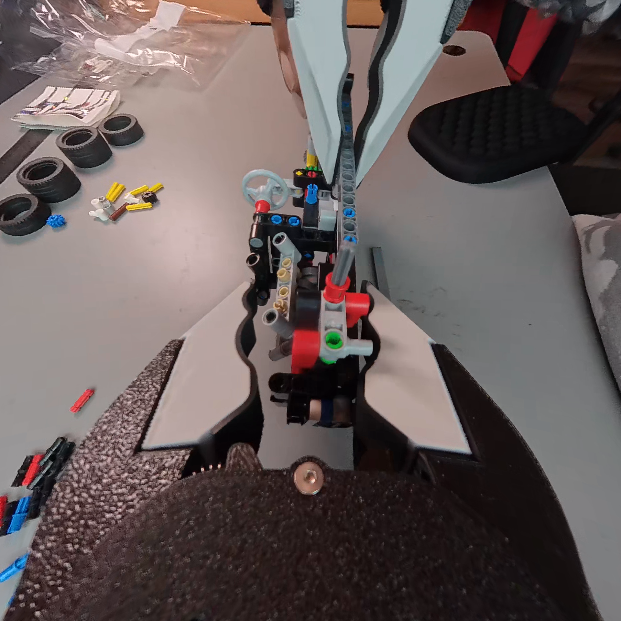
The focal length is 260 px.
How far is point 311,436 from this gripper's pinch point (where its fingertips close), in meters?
0.096

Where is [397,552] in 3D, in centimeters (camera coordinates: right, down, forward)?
(1.4, 3.9, 4.3)

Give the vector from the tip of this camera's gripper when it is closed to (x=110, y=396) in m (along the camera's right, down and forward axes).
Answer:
(-0.137, 0.073, 0.026)

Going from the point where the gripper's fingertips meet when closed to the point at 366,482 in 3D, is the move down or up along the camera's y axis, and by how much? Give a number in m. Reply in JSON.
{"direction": "down", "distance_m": 0.048}

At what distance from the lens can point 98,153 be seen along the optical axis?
286mm

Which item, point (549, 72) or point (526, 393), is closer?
point (526, 393)

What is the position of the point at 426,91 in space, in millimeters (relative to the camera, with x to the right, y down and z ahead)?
(158, -298, 354)

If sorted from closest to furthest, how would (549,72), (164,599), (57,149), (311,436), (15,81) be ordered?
(164,599), (311,436), (57,149), (15,81), (549,72)

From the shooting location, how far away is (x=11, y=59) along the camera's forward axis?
1.159 feet

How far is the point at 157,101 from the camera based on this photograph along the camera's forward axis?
0.352m

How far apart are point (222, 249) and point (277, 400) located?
0.173 meters

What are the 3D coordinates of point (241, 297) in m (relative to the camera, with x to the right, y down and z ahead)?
(-0.031, -0.006, 0.116)

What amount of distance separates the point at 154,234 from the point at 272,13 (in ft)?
0.623

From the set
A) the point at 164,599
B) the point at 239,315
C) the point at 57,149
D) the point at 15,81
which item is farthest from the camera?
the point at 15,81

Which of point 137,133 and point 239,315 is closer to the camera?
point 239,315

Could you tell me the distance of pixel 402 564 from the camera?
4.1cm

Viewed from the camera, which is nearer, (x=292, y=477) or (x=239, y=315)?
(x=292, y=477)

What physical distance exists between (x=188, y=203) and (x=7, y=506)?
25.3cm

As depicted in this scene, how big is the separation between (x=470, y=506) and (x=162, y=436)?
6.9 centimetres

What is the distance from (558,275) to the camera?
0.714 feet

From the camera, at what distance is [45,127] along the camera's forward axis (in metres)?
0.323

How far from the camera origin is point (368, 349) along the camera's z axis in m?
0.085

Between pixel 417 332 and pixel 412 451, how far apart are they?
0.152ft

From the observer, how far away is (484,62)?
38.8cm

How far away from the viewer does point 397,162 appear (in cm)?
28.8

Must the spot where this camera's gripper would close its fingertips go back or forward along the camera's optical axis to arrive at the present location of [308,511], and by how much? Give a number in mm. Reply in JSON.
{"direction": "back", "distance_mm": 105}

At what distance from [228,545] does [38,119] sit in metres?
0.493
